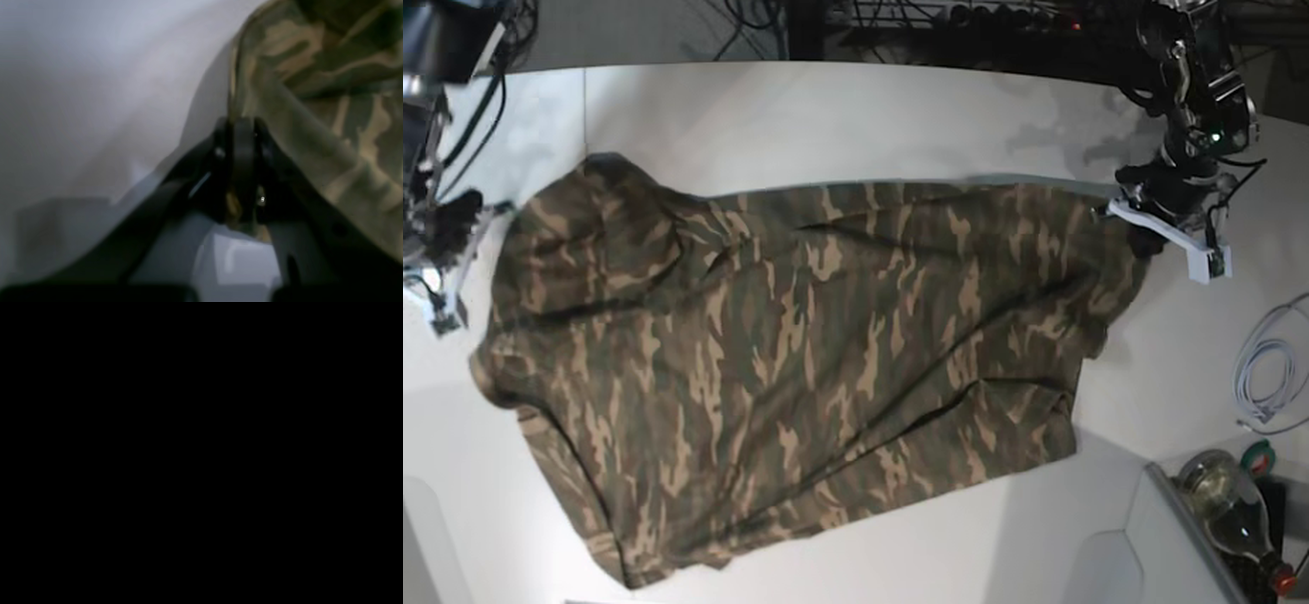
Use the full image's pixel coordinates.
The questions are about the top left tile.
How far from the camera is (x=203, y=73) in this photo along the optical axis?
0.483 ft

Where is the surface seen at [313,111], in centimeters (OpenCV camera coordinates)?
(6.3, -2.2, 13.4)

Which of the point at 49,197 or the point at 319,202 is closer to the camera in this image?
the point at 319,202

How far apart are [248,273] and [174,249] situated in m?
0.08

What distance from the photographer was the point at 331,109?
0.13m

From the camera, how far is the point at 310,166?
13.0 cm

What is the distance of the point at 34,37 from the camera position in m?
0.16

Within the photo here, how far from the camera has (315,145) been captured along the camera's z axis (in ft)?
0.42

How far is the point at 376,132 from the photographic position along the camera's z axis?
132 millimetres

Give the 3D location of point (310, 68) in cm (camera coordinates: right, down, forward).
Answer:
(6.1, -4.7, 13.3)

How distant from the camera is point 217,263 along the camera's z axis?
13.6cm

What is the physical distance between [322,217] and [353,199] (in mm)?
88

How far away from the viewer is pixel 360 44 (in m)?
0.13

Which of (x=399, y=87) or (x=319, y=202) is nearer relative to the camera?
(x=319, y=202)

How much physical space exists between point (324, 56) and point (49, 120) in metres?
0.16

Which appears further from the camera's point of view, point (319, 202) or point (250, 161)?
point (250, 161)

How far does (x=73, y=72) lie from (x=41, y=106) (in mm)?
26

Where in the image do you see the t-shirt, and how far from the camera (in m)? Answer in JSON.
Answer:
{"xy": [399, 118], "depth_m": 0.132}
